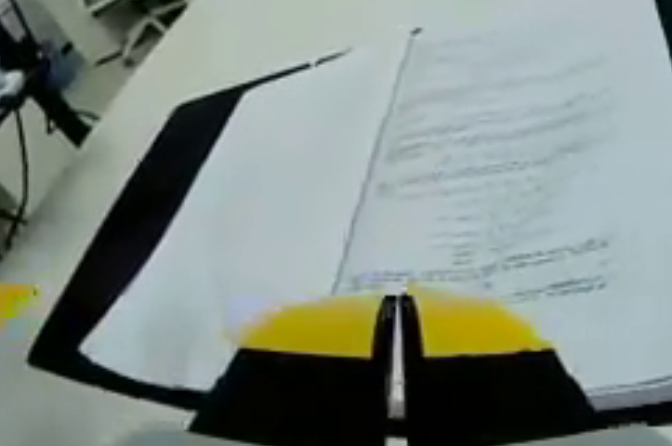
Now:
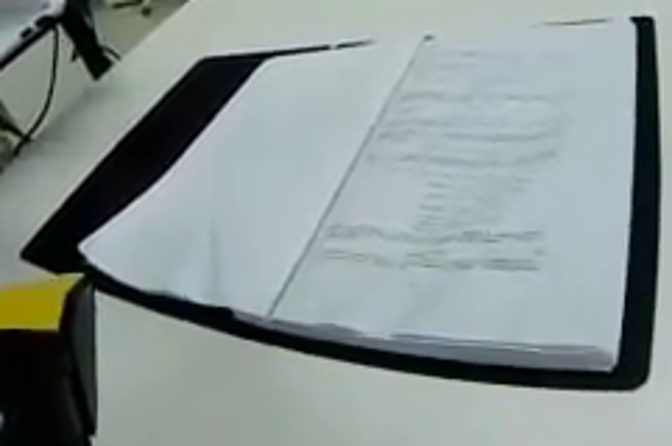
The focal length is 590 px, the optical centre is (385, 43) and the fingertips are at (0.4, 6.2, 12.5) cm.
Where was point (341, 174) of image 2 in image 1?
[351, 210]
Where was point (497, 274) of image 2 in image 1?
[562, 301]
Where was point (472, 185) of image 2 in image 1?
[507, 195]
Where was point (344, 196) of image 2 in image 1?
[359, 237]
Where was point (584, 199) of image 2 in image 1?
[642, 186]
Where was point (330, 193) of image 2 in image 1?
[343, 236]
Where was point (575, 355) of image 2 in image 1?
out of view
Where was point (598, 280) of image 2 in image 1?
out of view
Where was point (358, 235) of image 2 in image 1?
[385, 283]
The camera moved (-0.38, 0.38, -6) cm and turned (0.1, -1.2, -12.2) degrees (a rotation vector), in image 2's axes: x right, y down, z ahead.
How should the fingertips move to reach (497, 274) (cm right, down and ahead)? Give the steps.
Same point in image 1: (562, 301)
Lens distortion: too large to triangulate
Estimated depth ≈ 27.6 cm
Right of the camera ≈ 5.6 cm
Down from the camera ≈ 11.6 cm
Offset = (right, down, depth) - fingertips = (5.6, 11.6, 27.6) - (0.4, 6.2, 12.5) = (5.2, 5.4, 15.1) cm
Would the fingertips close on that exact spot? no
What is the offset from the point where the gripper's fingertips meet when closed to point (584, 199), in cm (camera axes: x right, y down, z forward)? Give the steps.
Same point in image 1: (642, 186)
Lens distortion: too large to triangulate
Estimated depth ≈ 30.2 cm
Right of the camera ≈ 10.9 cm
Down from the camera ≈ 8.5 cm
Offset = (right, down, depth) - fingertips = (10.9, 8.5, 30.2) - (0.4, 6.2, 12.5) = (10.5, 2.3, 17.7) cm
Would the fingertips close on that exact spot? no
